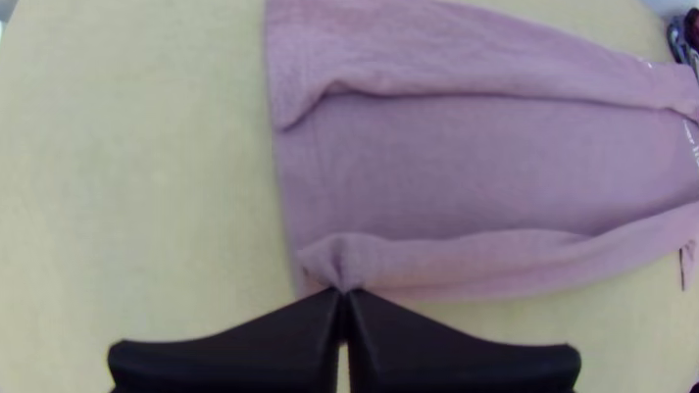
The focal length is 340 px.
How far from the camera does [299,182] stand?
0.183 meters

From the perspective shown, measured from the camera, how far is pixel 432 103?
20.6 cm

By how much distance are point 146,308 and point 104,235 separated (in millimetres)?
49

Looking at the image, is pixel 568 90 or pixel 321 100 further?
pixel 568 90

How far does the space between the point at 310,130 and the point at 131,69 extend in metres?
0.126

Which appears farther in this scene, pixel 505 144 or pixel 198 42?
pixel 505 144

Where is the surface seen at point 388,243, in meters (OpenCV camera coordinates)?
(0.020, 0.024, 0.170)

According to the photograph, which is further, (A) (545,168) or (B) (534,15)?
(B) (534,15)

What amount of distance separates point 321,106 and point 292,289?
0.105 m

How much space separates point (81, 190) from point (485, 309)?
0.834 feet

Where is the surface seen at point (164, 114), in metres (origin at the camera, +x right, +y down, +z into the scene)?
(-0.109, -0.049, 0.174)

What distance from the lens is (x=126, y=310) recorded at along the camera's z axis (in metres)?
0.153

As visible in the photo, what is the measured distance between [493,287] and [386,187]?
0.088m

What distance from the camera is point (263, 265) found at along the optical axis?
173 millimetres

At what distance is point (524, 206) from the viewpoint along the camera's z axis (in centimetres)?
20.8

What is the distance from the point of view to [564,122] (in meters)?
0.229

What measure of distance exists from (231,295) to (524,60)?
26.3 cm

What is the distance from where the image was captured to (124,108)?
16.9cm

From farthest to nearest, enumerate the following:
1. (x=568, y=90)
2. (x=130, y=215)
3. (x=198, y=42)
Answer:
(x=568, y=90), (x=198, y=42), (x=130, y=215)

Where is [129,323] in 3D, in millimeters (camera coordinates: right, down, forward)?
(-124, 71, 152)

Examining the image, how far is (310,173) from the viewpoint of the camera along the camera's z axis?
18.5 centimetres

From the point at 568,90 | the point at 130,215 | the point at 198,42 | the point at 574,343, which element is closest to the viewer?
the point at 130,215

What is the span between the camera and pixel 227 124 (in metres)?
0.181
